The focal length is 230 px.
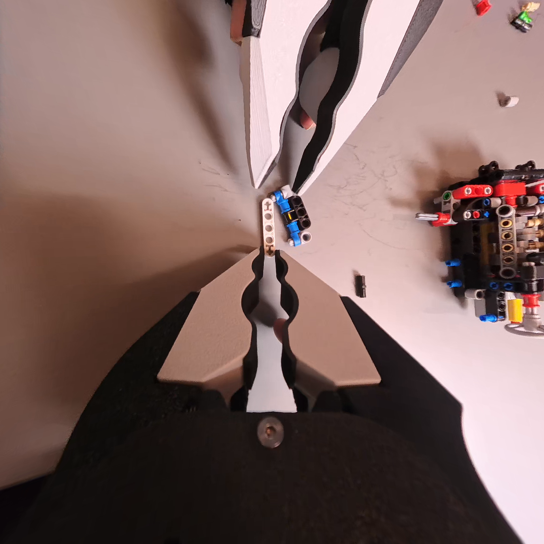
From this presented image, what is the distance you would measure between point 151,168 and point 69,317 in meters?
0.103

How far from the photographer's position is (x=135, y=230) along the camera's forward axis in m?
0.143

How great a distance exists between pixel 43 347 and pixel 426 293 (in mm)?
257

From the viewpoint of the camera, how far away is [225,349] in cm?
7.2

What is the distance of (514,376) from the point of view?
188 millimetres

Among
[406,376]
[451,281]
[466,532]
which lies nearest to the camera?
[466,532]

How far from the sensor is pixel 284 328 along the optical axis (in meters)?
0.084

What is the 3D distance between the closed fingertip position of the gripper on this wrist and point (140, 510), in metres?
0.128

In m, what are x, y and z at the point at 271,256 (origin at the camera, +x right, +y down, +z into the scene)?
(0.000, -0.011, 0.154)

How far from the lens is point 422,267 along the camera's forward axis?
0.176 metres

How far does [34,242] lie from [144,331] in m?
0.081

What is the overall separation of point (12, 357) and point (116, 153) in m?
0.133

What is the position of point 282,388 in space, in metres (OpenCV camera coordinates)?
(0.007, 0.080, 0.156)

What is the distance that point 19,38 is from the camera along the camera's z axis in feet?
0.439

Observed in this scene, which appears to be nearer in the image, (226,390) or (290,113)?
(226,390)

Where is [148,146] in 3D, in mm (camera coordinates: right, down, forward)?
(-78, -80, 145)

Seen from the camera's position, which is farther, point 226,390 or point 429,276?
point 429,276

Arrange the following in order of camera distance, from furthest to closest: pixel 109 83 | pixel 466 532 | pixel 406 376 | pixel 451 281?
pixel 451 281 > pixel 109 83 > pixel 406 376 > pixel 466 532

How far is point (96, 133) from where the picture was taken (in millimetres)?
140

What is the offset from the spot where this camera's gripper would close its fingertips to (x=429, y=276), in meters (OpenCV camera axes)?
(0.122, 0.018, 0.024)

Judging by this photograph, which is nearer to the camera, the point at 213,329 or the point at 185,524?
the point at 185,524

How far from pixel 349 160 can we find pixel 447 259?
10.9 centimetres

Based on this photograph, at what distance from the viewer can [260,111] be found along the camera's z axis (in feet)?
0.353

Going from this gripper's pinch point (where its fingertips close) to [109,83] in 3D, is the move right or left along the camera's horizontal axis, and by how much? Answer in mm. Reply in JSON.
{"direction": "left", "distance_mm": 101}

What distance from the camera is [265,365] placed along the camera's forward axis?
6.08 inches

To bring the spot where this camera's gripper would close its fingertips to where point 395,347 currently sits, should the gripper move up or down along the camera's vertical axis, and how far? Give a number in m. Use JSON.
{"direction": "down", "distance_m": 0.039}

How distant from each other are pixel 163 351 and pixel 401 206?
184 millimetres
